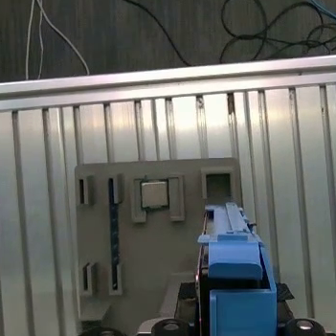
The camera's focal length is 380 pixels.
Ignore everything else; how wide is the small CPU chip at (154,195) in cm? 3.3
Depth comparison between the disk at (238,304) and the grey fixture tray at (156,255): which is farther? grey fixture tray
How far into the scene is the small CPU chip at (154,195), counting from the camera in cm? 47.0
